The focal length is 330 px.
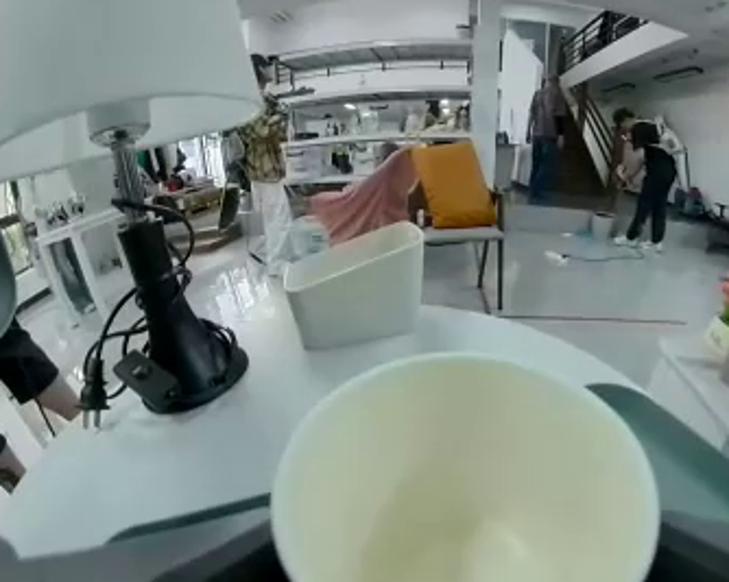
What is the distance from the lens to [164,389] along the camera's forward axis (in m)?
0.225

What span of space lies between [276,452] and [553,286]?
217.5cm

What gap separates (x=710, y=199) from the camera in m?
2.928

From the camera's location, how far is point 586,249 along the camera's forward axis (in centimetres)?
266.9

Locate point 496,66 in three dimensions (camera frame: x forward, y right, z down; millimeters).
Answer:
(2732, 1105, -2176)

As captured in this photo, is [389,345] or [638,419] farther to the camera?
[389,345]

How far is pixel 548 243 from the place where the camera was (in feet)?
9.317

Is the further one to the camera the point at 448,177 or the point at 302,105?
the point at 302,105

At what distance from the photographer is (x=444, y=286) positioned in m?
2.053

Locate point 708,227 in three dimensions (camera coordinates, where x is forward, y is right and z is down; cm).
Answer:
(271.4, 408.8, -101.3)

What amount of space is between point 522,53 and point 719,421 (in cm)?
557.3

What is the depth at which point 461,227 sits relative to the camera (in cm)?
165.2

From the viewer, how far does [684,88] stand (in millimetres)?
3166

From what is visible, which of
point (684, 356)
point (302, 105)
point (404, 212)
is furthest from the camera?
point (302, 105)

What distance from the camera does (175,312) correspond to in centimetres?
25.3

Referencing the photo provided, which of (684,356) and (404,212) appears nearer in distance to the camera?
(684,356)

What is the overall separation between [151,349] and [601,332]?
1.781m

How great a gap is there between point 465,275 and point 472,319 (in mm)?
1944

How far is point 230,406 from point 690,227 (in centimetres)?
482.2

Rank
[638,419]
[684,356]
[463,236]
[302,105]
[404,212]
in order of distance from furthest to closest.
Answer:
[302,105] > [404,212] > [463,236] > [684,356] > [638,419]

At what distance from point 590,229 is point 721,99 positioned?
290.4cm

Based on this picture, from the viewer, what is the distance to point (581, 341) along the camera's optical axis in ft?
4.427

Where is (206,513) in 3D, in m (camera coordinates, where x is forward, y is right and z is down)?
(0.142, -0.085, 0.105)
